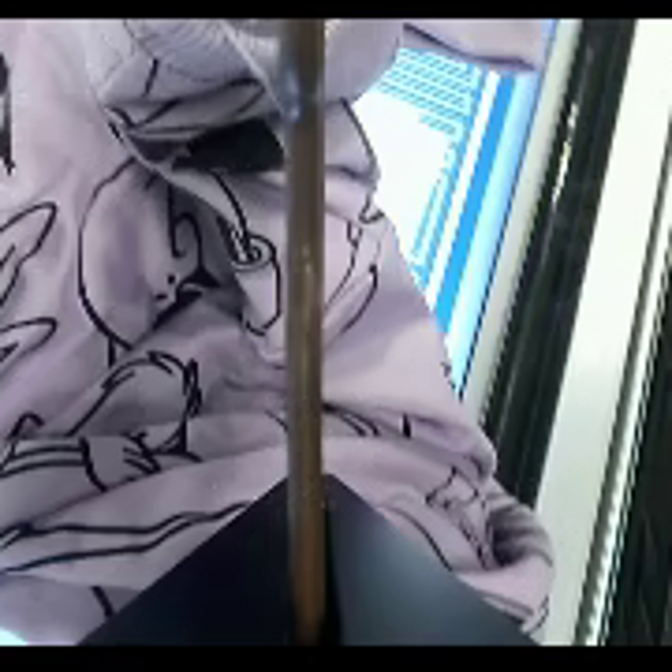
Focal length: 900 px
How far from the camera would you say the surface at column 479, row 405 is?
About 39 centimeters

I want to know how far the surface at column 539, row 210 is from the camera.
About 43 centimeters

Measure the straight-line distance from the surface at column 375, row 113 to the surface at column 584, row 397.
About 16 centimeters

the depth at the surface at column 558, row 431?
About 39 centimeters

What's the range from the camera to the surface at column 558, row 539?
About 37 centimeters

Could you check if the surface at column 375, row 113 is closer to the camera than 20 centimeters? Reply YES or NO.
NO

